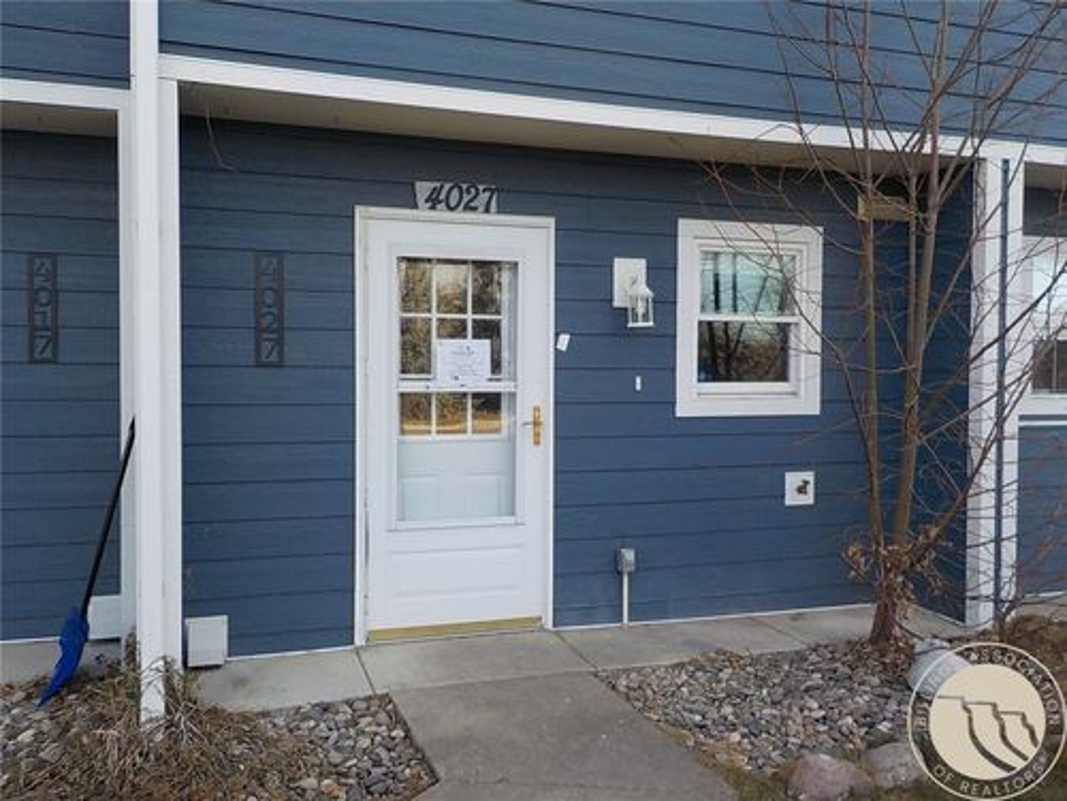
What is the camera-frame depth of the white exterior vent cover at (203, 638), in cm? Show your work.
Edges: (206, 616), (206, 668)
Real size parallel to the image plane ≈ 23.5 cm
Apparent size = 668 − 616 = 52 px
Focal length ≈ 920 px
Distance from the camera = focal length × real size ÷ apparent size = 920 × 23.5 ÷ 52 = 415.8 cm
